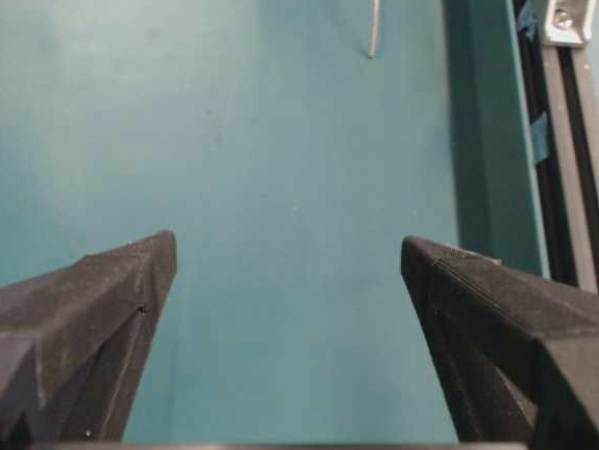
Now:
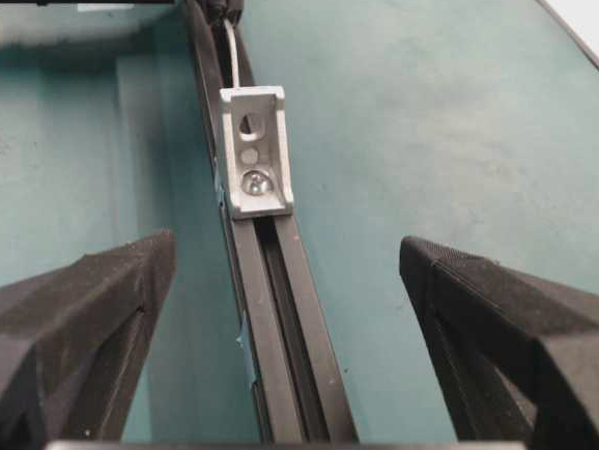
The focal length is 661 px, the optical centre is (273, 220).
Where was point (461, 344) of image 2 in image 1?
on the gripper
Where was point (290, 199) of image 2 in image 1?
[587, 37]
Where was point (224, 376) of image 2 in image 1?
[503, 153]
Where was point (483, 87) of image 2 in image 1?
out of view
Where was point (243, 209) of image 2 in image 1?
[552, 39]
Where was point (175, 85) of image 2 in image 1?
out of view
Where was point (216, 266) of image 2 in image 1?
[500, 74]
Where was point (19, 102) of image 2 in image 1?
out of view
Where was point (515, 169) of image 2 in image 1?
out of view
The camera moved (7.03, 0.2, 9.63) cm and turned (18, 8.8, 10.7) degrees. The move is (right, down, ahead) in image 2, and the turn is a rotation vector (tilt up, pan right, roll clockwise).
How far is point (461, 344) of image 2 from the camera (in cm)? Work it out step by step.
Same point in image 1: it moves with the camera, so can't triangulate
Depth by eye ≈ 13.7 cm
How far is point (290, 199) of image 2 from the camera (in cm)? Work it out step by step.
Same point in image 1: (587, 37)
Lens distortion: small
Corrected for the turn = (587, 37) rotated by (-18, -8.8, -10.7) degrees = (443, 212)
Parallax in x = 443 − 290 = 153 px
Pixels from centre = 443 − 273 = 170 px
Depth = (focal length × move right − pixels from centre × move ahead) ÷ parallax = (661 × 7.03 − 170 × 9.63) ÷ 153 = (4646.83 − 1637.1) ÷ 153 = 3009.73 ÷ 153 = 19.7 cm
